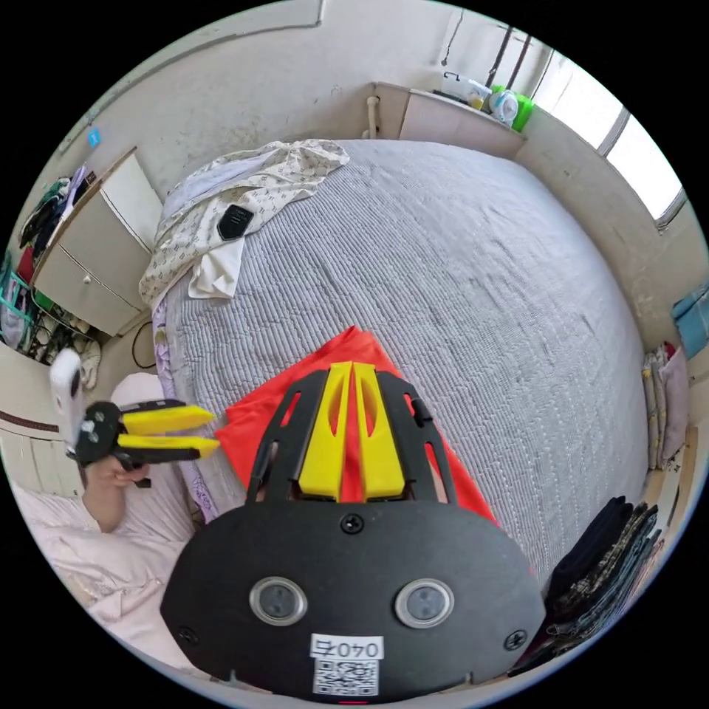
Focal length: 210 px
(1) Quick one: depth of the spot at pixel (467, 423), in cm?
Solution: about 25.9 cm
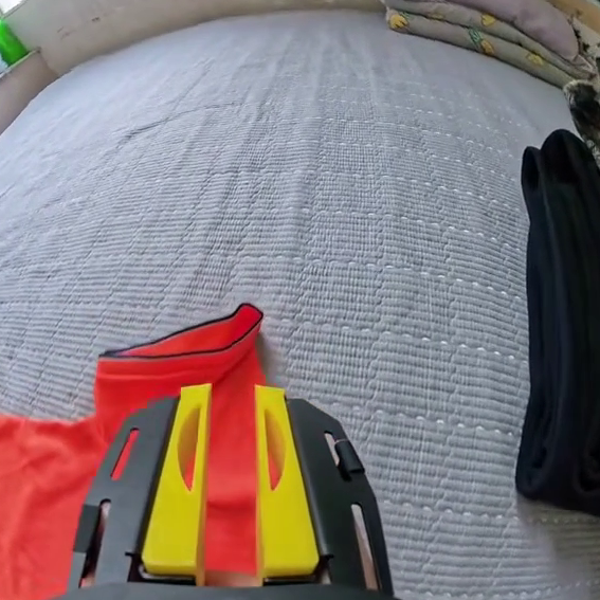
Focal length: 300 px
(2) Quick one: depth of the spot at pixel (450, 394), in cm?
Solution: about 23.0 cm
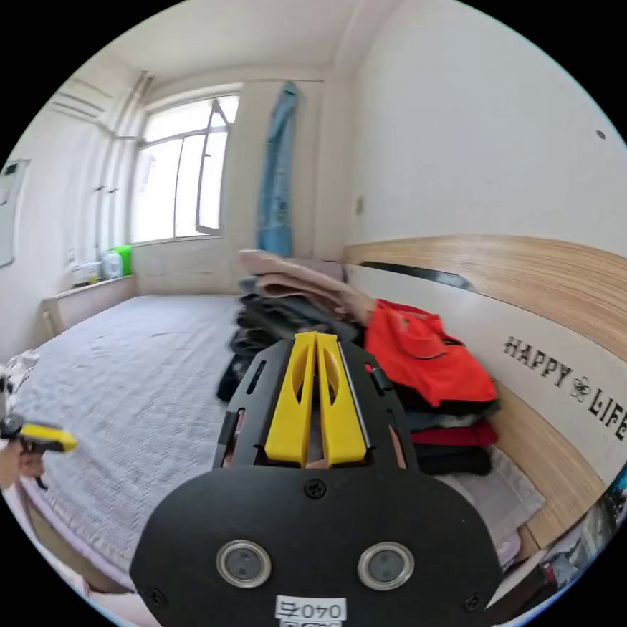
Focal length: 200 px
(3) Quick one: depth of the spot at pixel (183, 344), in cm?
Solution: about 82.2 cm
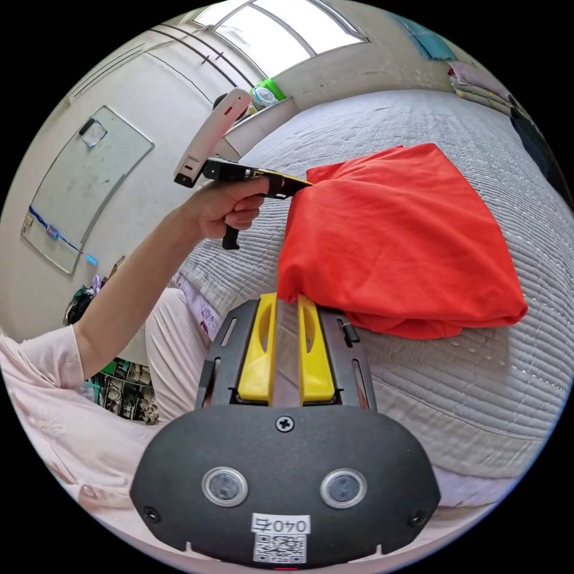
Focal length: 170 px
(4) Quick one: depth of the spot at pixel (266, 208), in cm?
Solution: about 30.9 cm
